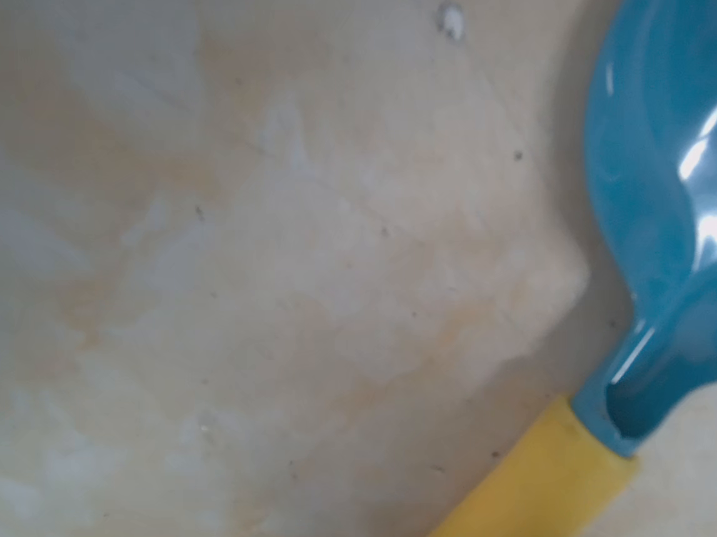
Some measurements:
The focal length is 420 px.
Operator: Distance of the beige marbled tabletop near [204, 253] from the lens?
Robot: The beige marbled tabletop near [204, 253] sits about 0.081m away.
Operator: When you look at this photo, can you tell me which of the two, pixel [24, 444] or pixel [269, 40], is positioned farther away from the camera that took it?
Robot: My answer is pixel [24, 444].
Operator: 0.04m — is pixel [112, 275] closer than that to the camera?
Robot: no
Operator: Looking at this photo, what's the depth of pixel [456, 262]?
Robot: About 0.071m.
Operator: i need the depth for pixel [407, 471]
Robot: Somewhere near 0.084m.
